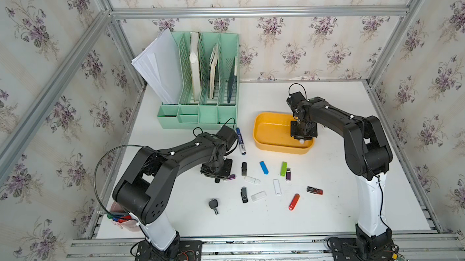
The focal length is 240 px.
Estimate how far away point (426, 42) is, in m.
0.917
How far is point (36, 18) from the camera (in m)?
0.656
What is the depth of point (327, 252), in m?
0.762
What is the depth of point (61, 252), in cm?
72.7
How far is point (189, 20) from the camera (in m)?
1.022
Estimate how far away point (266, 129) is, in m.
1.049
